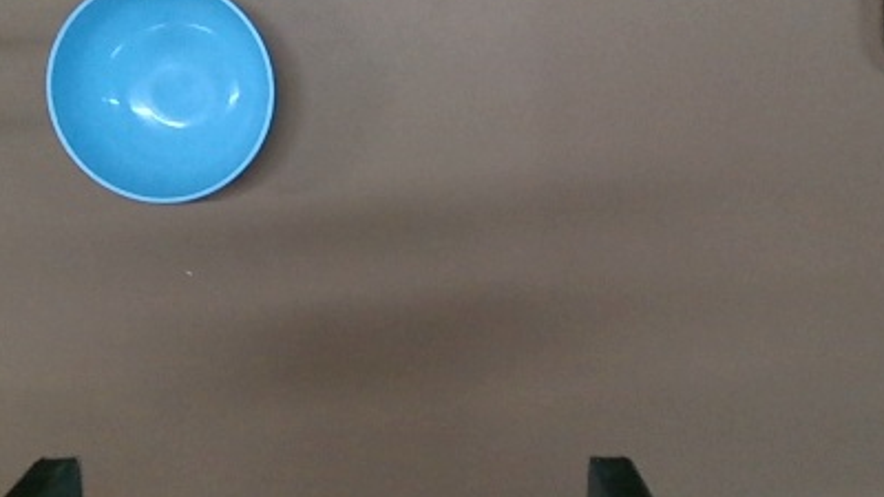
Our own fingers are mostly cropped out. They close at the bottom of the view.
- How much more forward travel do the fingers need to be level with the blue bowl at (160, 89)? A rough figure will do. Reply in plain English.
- The remaining forward travel before the fingers are even with the blue bowl is 15 in.
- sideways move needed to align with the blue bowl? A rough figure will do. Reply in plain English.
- Relative to the jaws, the side-to-side position of the blue bowl is 5 in to the left.
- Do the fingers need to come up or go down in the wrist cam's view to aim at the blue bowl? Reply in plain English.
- For pointing at the blue bowl, the required shift in the wrist image is up.
